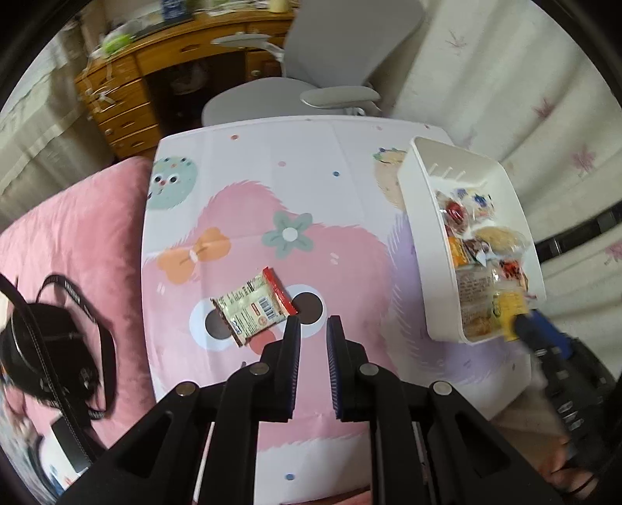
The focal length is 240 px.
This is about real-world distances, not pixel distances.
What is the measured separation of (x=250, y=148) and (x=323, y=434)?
18.30 inches

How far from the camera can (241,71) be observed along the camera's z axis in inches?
42.36

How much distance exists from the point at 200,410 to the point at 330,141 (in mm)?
449

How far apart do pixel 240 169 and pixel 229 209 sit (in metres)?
0.08

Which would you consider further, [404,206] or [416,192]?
[404,206]

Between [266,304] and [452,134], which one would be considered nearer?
[266,304]

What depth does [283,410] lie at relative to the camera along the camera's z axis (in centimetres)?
6.3

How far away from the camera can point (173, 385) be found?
25.5 centimetres

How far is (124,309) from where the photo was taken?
1.337 feet

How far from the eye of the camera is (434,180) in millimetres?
407

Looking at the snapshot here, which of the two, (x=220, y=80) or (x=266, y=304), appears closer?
(x=266, y=304)

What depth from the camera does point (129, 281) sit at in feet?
1.43

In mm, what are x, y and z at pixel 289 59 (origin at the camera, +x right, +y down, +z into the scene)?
(-79, -793, 686)

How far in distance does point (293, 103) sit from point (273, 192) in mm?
578

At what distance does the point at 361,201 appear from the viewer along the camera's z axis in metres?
0.37

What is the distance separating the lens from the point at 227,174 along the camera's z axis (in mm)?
362

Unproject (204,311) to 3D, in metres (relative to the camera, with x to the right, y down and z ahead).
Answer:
(-0.139, 0.065, 0.293)

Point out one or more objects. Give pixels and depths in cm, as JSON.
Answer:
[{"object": "red-edged snack packet", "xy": [255, 307], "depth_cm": 29.9}, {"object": "cartoon-print table cover", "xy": [253, 155], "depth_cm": 38.0}]
